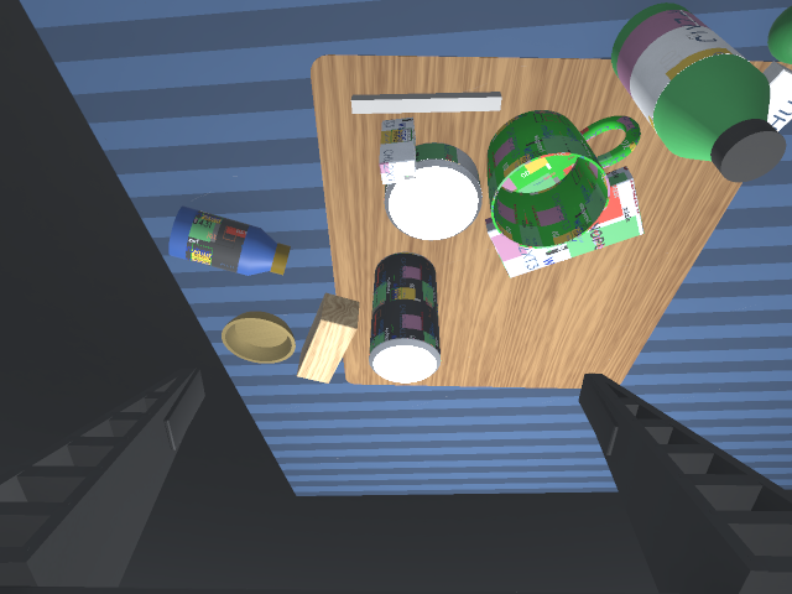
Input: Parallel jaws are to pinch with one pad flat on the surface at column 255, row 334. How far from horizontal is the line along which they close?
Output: Approx. 90 degrees.
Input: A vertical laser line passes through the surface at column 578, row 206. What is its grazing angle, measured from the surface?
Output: Approx. 3 degrees.
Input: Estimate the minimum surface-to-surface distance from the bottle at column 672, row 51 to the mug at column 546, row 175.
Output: Approx. 0.011m.
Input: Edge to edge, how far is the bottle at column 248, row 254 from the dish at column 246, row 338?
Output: Approx. 0.084m.
